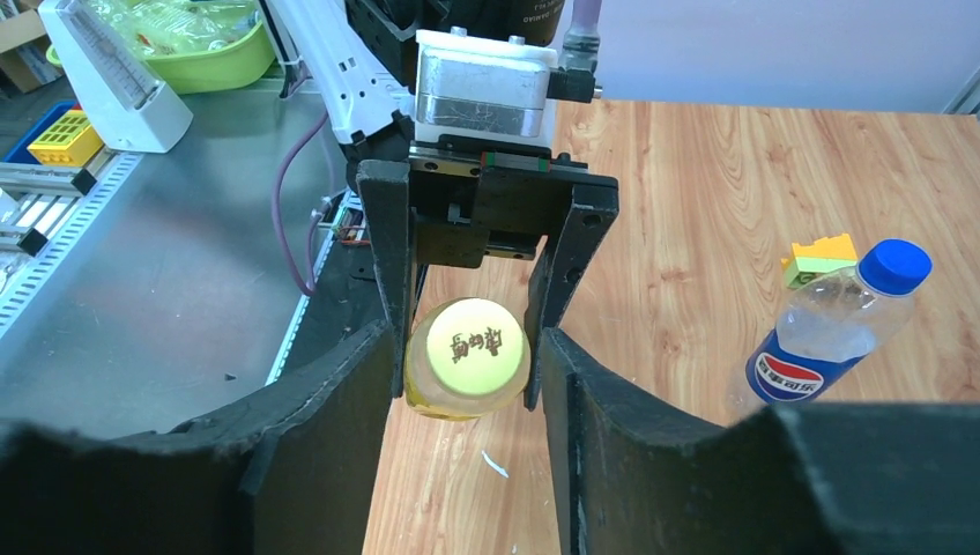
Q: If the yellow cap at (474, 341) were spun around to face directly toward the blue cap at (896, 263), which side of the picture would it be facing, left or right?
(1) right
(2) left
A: (1)
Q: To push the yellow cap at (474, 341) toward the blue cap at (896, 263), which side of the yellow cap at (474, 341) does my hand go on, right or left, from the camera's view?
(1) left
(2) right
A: (1)
